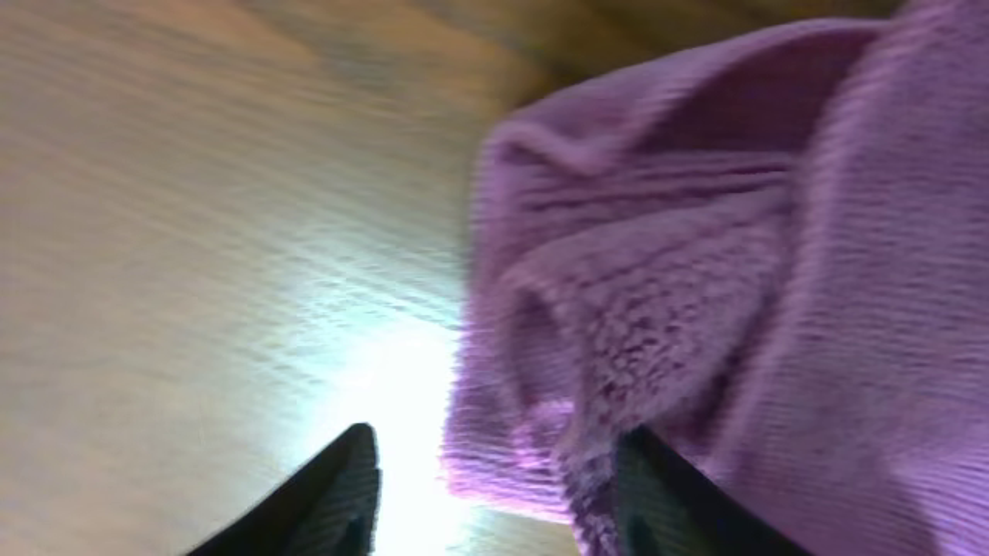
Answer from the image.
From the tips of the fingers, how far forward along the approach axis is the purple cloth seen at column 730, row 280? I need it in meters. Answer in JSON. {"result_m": 0.011}
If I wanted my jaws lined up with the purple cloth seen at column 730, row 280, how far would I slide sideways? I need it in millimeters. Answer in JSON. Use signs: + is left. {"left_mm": -44}
